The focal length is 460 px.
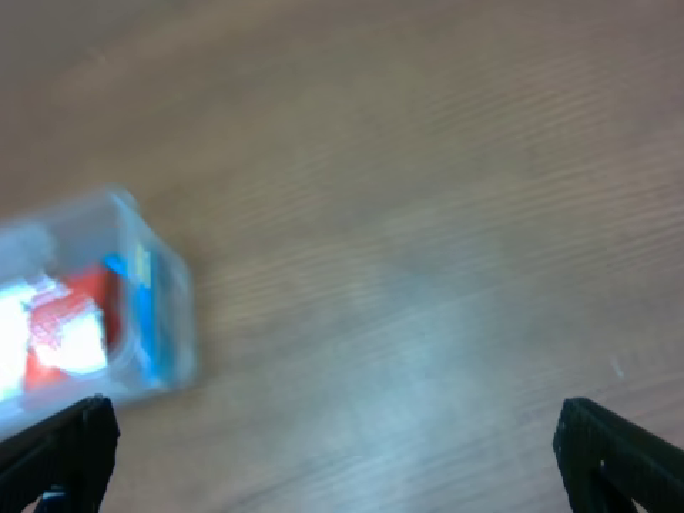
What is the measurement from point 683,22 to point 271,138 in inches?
14.41

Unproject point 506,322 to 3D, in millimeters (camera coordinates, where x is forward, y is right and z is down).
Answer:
(325, 114, 46)

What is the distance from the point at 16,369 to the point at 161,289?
0.13 meters

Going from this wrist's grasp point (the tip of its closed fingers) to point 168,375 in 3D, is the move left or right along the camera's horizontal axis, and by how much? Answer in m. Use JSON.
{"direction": "left", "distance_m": 0.124}

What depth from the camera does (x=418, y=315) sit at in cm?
34.1

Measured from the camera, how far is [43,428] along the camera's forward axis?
0.08 metres

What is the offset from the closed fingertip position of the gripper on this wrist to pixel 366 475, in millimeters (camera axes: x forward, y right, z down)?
(210, 19, 110)

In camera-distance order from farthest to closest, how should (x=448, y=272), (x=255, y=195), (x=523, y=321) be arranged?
(x=255, y=195) > (x=448, y=272) > (x=523, y=321)

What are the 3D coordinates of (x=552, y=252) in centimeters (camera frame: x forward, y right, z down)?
(33.7, 15.2, -0.3)

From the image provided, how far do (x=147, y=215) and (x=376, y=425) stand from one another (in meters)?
0.29

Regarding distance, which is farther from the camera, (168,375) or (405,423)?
(168,375)

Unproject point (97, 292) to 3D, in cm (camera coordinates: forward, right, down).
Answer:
(32.7, -17.6, 2.6)

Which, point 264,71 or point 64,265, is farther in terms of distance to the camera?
point 264,71

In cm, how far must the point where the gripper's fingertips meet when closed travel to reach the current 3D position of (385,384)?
24.0

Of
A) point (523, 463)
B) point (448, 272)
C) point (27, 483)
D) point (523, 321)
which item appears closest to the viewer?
point (27, 483)

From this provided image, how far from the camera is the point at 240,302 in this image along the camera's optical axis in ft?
1.24

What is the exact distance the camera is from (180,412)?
350 mm

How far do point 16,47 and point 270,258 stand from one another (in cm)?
45.9

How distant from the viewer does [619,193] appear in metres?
0.34

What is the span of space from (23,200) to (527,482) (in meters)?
0.54

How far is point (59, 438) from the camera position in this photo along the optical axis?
7.7 centimetres

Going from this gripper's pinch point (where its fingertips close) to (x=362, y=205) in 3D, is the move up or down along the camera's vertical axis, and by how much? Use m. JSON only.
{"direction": "up", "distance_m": 0.077}

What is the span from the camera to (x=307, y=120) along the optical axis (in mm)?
441

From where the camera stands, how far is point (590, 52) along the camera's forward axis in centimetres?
39.9

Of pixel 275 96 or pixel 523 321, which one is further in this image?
pixel 275 96

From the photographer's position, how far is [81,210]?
1.081 feet

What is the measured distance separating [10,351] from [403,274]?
312 millimetres
